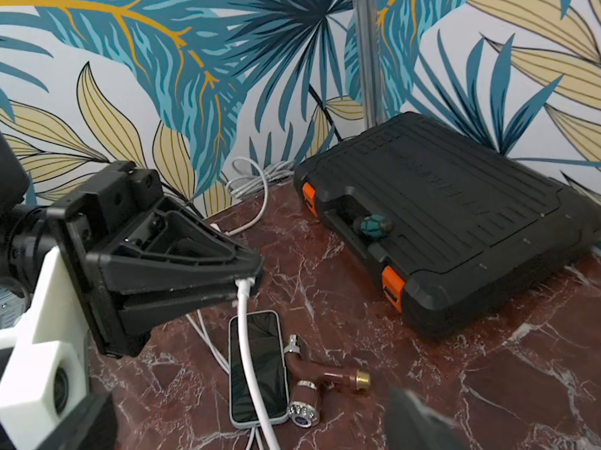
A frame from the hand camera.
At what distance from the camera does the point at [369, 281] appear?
I'd say 0.627 meters.
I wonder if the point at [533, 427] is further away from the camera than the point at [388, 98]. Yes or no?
no
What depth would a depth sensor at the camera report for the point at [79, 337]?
I'd say 0.201 meters.
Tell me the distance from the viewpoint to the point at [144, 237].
Roughly 0.218 meters.
